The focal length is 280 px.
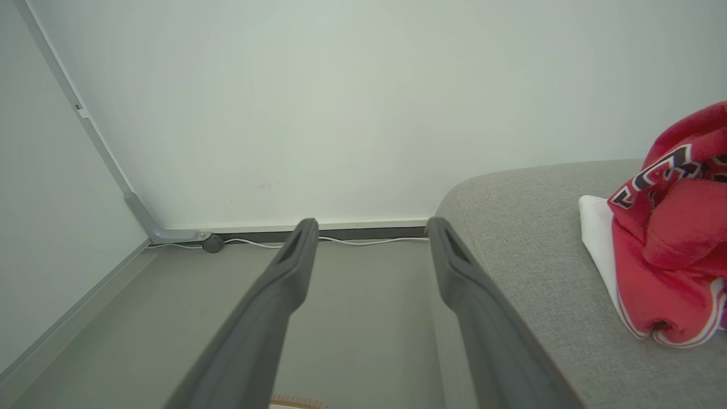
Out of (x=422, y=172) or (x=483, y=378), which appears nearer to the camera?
(x=483, y=378)

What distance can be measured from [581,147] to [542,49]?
0.248m

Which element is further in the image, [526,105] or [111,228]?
[111,228]

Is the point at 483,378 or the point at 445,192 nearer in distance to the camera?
the point at 483,378

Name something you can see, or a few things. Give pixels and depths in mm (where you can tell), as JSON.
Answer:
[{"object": "cable", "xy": [360, 244]}, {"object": "slanted metal post", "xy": [86, 120], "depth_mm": 687}, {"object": "seat", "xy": [528, 238], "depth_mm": 284}, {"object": "white cloth", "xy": [593, 227], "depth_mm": 244}]

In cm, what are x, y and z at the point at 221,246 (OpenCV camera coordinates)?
(-45.5, 13.8, 88.7)

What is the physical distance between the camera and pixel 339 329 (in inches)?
23.52

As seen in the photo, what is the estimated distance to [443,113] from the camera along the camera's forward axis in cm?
62.4

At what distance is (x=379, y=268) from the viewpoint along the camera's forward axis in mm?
731

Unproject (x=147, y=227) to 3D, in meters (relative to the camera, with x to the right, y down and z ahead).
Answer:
(-0.668, 0.074, 0.844)

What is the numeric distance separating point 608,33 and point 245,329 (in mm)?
750

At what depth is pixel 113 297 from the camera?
2.486 ft

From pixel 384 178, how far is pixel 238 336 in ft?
2.219

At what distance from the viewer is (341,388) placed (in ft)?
1.625

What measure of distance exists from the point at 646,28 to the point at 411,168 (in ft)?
1.717

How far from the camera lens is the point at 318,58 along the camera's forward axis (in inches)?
23.22

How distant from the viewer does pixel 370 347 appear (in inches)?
21.77

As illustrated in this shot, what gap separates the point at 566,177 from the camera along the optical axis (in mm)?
359
